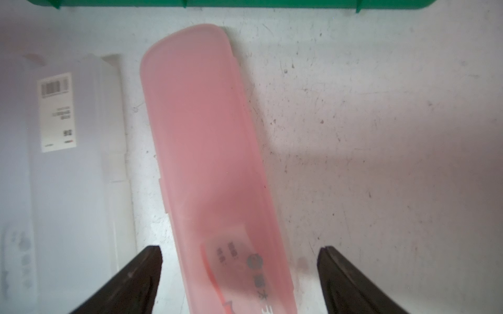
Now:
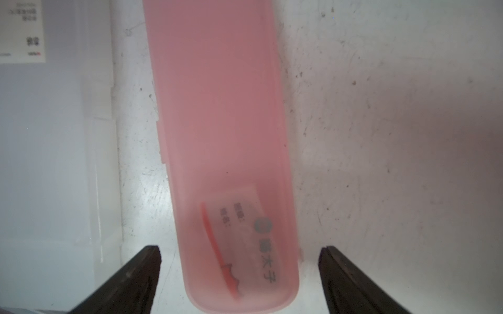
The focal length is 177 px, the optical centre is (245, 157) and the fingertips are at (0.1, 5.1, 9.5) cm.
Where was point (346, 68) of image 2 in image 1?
[313, 110]
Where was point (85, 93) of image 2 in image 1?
[104, 164]
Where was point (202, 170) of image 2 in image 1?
[200, 214]
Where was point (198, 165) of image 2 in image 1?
[196, 211]
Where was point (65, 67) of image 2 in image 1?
[90, 147]
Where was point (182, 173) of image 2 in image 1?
[184, 219]
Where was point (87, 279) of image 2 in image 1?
out of view
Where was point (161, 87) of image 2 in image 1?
[160, 151]
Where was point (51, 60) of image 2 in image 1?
[80, 144]
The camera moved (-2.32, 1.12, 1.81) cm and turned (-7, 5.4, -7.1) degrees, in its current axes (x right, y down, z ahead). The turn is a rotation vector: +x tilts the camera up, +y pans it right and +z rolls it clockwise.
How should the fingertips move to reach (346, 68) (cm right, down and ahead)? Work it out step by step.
Match in image 1: (313, 110)
Lens distortion: small
Corrected for the turn = (313, 110) rotated by (7, -5.4, 7.1) degrees = (303, 96)
Disparity in x = 303 - 346 = -43 px
Pixels from centre = 303 - 245 = 58 px
Depth = (focal length · move right - pixels from centre · move ahead) / disparity = (177 · (-2.32) - 58 · 1.81) / (-43) = (-410.64 - 104.98) / (-43) = -515.62 / (-43) = 12.0 cm
Right of the camera ≈ 6.9 cm
Down from the camera ≈ -5.6 cm
From the fingertips = (right, down, depth) - fingertips = (6.9, -5.6, 12.0) - (0.1, 5.1, 9.5) = (6.8, -10.7, 2.5) cm
Between the fingers? no
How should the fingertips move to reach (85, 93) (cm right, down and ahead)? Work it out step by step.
Match in image 1: (104, 164)
Lens distortion: small, but non-square pixels can throw off triangulation
Estimated depth ≈ 10.9 cm
Right of the camera ≈ -9.9 cm
Down from the camera ≈ -3.7 cm
From the fingertips = (right, down, depth) - fingertips = (-9.9, -3.7, 10.9) - (0.1, 5.1, 9.5) = (-10.0, -8.8, 1.4) cm
Between the fingers? no
